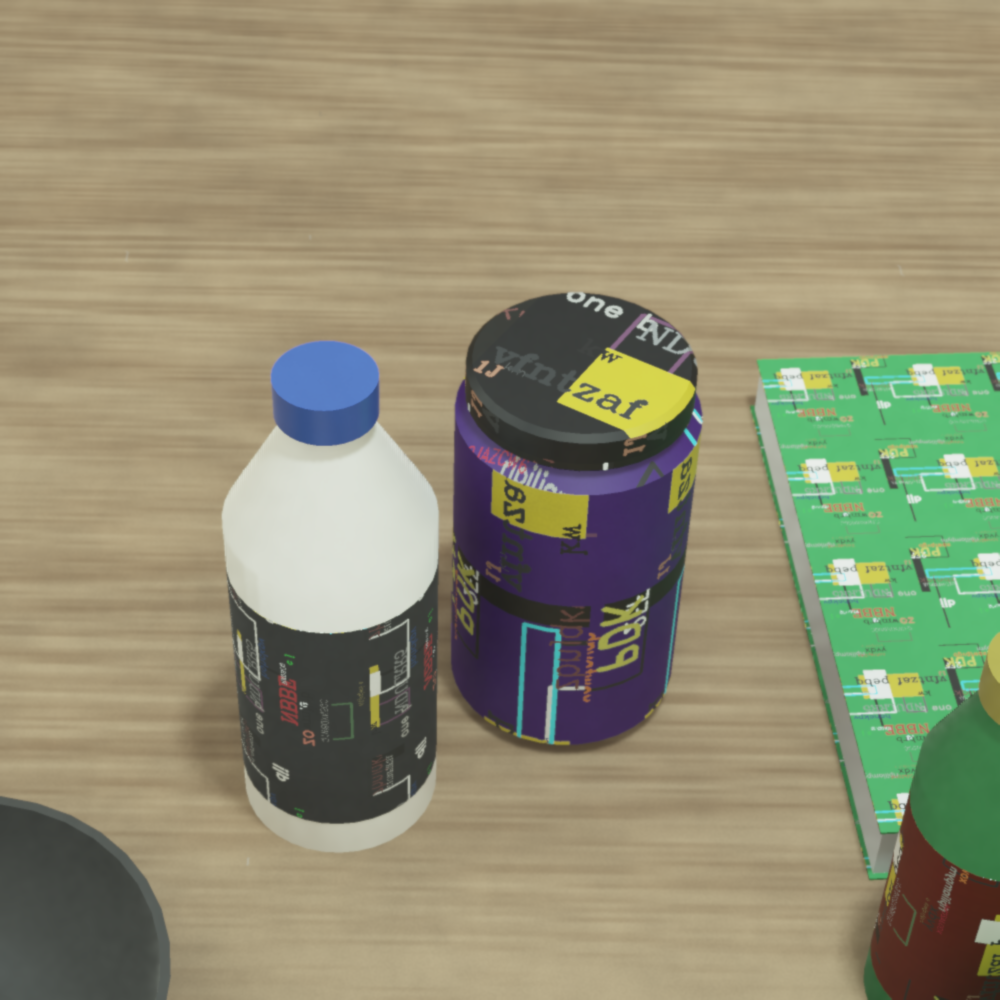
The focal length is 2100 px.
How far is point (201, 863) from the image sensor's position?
0.676m

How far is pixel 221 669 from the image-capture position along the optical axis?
2.417ft

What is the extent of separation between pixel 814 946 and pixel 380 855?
0.141 m

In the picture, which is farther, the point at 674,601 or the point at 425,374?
the point at 425,374

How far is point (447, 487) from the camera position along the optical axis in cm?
80.7

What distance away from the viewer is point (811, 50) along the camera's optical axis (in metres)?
1.043

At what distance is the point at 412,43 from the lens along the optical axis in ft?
3.404

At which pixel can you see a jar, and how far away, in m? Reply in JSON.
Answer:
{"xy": [571, 515], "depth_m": 0.634}

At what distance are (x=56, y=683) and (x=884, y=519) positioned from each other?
30.1 centimetres

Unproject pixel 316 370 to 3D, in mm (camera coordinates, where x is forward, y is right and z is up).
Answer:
(584, -51, 36)

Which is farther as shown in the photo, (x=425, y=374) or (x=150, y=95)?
(x=150, y=95)

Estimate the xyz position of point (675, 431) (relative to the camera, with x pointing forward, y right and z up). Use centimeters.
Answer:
(63.3, 5.3, 2.1)

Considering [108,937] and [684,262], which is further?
[684,262]

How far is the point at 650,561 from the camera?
0.659 m

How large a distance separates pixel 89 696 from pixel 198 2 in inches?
18.19

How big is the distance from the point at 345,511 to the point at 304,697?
0.228 ft

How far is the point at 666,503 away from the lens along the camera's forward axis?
646 millimetres

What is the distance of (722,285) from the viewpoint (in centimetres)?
90.3
